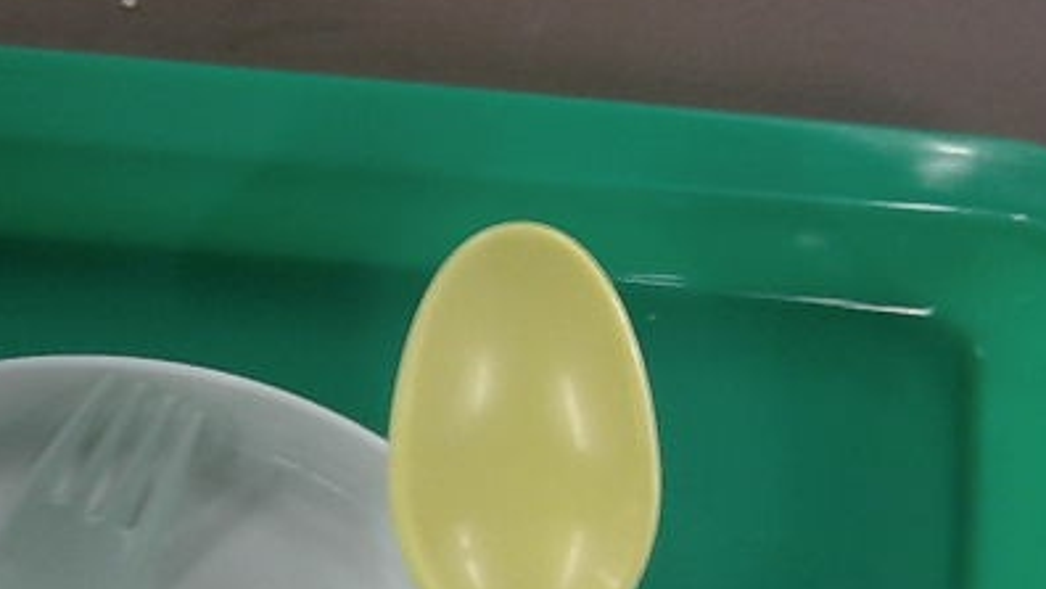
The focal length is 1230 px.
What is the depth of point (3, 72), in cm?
19.1
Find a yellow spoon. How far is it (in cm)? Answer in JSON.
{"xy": [524, 418], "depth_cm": 15.9}
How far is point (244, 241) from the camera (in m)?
0.217
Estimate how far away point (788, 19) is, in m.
0.237
